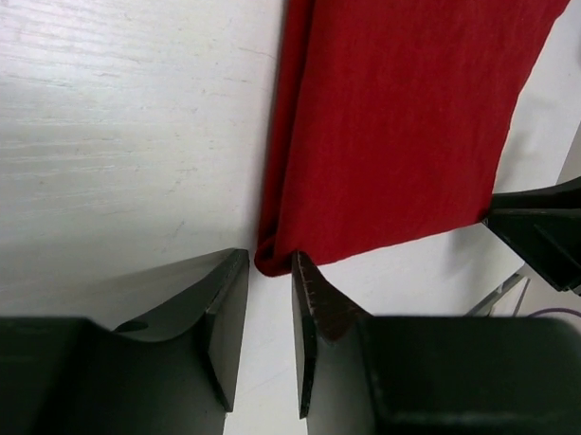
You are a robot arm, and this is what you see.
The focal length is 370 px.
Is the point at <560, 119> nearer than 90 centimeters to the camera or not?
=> yes
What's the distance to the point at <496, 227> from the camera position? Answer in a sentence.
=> Looking through the camera, the point at <496, 227> is about 30.7 centimeters away.
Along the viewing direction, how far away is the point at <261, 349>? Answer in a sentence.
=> From where the picture was taken, the point at <261, 349> is about 18.0 centimeters away.
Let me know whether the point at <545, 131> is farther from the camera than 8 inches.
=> yes
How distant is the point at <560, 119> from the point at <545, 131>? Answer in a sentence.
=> The segment joining the point at <545, 131> and the point at <560, 119> has a length of 6.0 centimeters.
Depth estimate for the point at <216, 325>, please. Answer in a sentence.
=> The point at <216, 325> appears at a camera distance of 8.9 centimeters.
